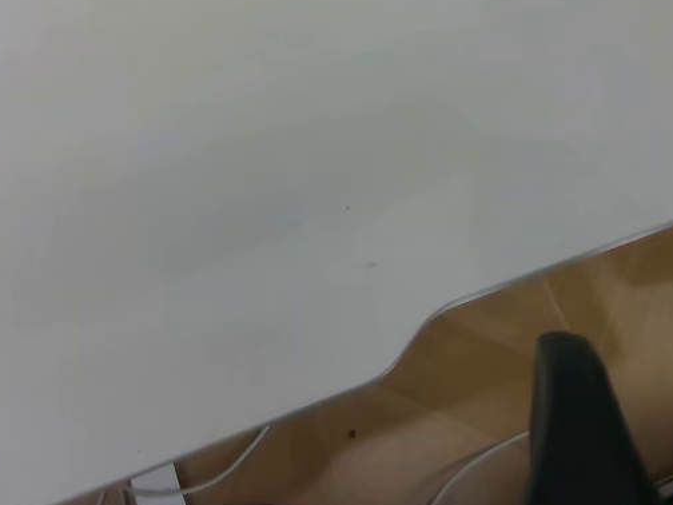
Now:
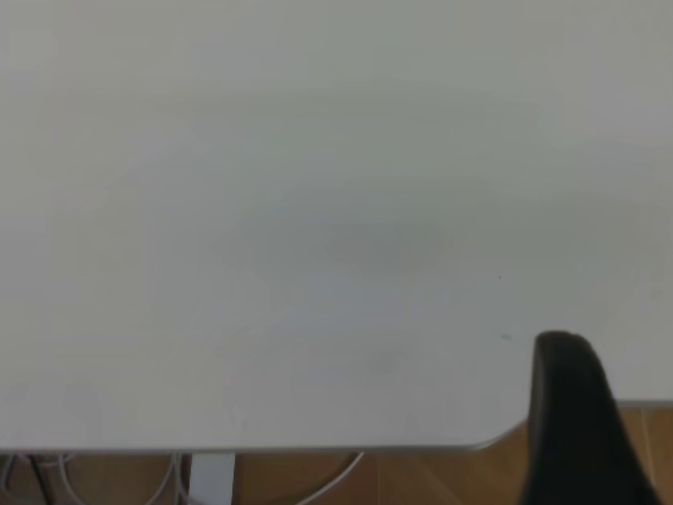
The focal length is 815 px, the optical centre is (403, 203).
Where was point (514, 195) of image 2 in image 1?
[336, 120]
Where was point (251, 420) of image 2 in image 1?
[143, 439]
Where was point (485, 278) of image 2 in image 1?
[334, 213]
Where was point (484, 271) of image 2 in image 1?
[330, 207]
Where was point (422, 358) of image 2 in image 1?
[297, 315]
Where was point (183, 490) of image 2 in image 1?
[127, 487]
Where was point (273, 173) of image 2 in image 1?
[75, 178]
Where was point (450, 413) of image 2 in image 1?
[342, 357]
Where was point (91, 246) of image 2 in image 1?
out of view
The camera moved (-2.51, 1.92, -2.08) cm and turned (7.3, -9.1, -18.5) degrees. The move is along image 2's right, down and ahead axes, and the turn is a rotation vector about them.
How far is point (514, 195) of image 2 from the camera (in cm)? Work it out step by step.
Match in image 1: (336, 120)
Lens distortion: small
Corrected for the turn = (336, 120) rotated by (-7.3, 9.1, 18.5) degrees = (477, 226)
Shift in x = 477 − 514 = -37 px
Pixels from centre = 477 − 403 = 74 px
Depth = (focal length × move right − pixels from centre × move ahead) ÷ shift = (815 × (-2.51) − 74 × (-2.08)) ÷ (-37) = (-2045.65 − (-153.92)) ÷ (-37) = -1891.73 ÷ (-37) = 51.1 cm
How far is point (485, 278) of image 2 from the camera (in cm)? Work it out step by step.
Match in image 1: (334, 213)
Lens distortion: small
Corrected for the turn = (334, 213) rotated by (-7.3, 9.1, 18.5) degrees = (445, 314)
Shift in x = 445 − 485 = -40 px
Pixels from centre = 445 − 403 = 42 px
Depth = (focal length × move right − pixels from centre × move ahead) ÷ shift = (815 × (-2.51) − 42 × (-2.08)) ÷ (-40) = (-2045.65 − (-87.36)) ÷ (-40) = -1958.29 ÷ (-40) = 49.0 cm
